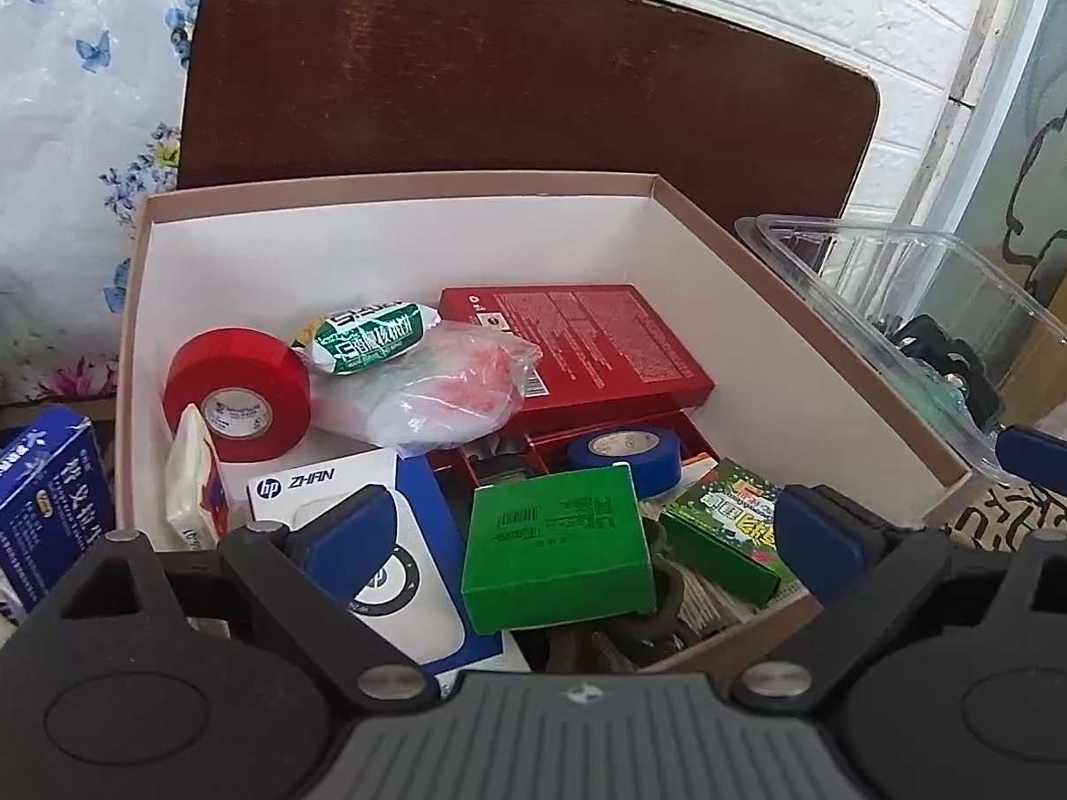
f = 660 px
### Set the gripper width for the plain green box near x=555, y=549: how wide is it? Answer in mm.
59 mm

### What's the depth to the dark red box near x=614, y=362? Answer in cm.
36.4 cm

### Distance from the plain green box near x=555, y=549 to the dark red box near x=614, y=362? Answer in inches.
6.7 in

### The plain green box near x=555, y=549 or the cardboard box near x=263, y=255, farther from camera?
the cardboard box

